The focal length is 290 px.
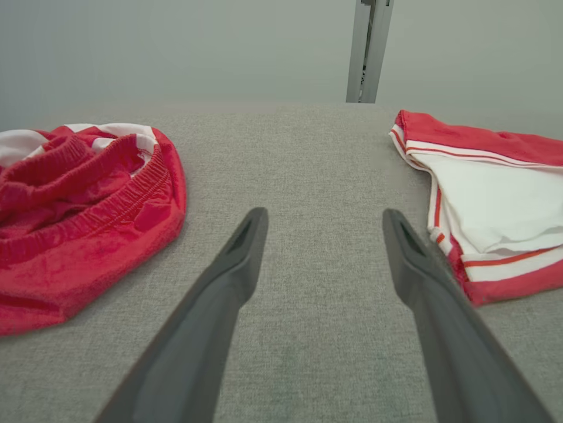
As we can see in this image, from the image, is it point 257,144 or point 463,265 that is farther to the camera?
point 257,144

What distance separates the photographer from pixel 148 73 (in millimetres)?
694

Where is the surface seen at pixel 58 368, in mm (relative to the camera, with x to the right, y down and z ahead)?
(-118, 83, 161)

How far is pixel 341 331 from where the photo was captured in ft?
0.54

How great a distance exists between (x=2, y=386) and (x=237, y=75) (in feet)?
2.21

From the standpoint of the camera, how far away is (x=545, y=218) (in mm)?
193

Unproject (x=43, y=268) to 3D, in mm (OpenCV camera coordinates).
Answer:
(-133, 32, 171)

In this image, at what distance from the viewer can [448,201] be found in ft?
0.68

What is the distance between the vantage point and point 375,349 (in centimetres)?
15.6

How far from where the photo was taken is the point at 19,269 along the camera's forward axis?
6.58 inches

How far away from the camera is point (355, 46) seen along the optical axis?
2.054ft

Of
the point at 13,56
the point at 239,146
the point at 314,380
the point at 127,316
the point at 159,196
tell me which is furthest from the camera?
the point at 13,56

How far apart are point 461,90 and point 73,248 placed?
0.83 m

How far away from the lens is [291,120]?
14.00 inches

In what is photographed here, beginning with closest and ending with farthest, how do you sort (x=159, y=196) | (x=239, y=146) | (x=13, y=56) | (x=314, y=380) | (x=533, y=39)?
(x=314, y=380)
(x=159, y=196)
(x=239, y=146)
(x=533, y=39)
(x=13, y=56)

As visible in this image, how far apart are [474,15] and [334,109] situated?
49.0 cm

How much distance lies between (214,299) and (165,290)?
13.0cm

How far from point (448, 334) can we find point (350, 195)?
18.4cm

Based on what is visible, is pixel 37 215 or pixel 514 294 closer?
pixel 514 294

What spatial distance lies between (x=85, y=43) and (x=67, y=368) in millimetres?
750

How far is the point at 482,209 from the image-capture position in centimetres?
20.1

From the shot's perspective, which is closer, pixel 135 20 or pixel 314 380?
pixel 314 380

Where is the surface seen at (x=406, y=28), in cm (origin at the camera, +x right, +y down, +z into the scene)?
(27.9, -41.1, 59.5)
